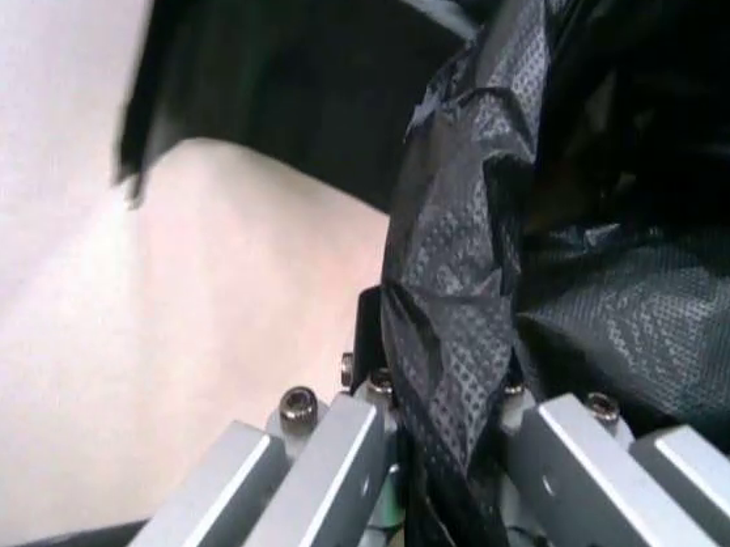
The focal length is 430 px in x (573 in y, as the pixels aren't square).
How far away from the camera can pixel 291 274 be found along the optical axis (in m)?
0.40

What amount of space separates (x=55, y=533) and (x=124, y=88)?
358 mm

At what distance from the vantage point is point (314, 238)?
0.39m

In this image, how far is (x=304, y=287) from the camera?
0.41 m

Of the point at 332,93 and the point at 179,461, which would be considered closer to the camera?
the point at 332,93

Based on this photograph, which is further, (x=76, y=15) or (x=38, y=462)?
(x=38, y=462)

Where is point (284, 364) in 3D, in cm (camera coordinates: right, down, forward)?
(-8.4, 7.2, 44.8)

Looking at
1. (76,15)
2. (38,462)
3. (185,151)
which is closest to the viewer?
(76,15)

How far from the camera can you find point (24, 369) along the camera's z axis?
1.105 feet

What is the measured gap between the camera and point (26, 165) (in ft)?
0.89

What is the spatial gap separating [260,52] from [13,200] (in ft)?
0.57

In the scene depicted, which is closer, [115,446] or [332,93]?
[332,93]

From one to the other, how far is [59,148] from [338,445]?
11.24 inches

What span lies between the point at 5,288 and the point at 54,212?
5.8 centimetres

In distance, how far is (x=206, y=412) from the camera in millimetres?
436

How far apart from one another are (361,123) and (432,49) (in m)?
0.07

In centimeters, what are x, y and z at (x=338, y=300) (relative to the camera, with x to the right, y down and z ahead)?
(-2.7, 2.1, 43.8)

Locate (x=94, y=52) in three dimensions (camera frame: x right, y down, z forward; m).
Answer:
(-0.162, -0.099, 0.259)

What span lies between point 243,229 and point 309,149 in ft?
0.25

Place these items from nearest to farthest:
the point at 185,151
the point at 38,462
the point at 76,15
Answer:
1. the point at 76,15
2. the point at 185,151
3. the point at 38,462

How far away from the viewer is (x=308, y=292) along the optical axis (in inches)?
16.45

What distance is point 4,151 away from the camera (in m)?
0.26

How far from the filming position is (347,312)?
450 millimetres
